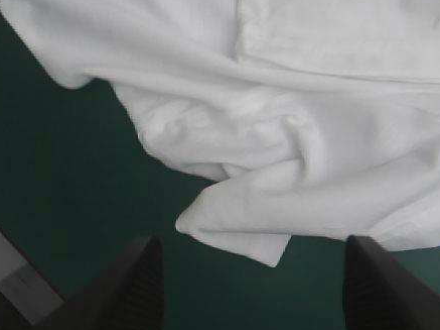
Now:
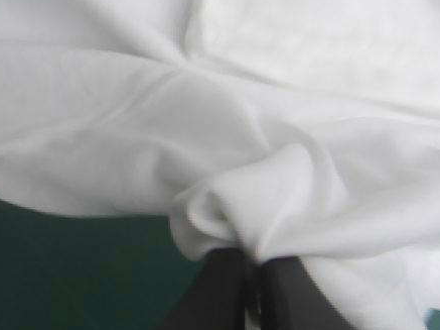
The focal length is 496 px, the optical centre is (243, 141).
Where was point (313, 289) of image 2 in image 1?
on the gripper
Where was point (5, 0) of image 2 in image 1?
[129, 31]
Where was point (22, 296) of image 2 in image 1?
[144, 228]
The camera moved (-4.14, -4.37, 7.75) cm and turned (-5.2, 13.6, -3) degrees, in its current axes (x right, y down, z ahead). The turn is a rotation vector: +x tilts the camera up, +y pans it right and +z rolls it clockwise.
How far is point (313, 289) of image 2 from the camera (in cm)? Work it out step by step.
Match in image 1: it moves with the camera, so can't triangulate
Depth by eye ≈ 9.2 cm
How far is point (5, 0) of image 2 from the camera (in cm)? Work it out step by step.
Match in image 1: (129, 31)
Lens distortion: small
Corrected for the turn = (129, 31) rotated by (5.2, -13.6, 3) degrees = (-2, -40)
Parallax in y = -40 - 0 = -40 px
Pixels from centre = -40 - 141 = -181 px
Depth = (focal length × move down - pixels from centre × move ahead) / parallax = (496 × (-4.37) - (-181) × 7.75) / (-40) = (-2167.52 - (-1402.75)) / (-40) = -764.77 / (-40) = 19.1 cm
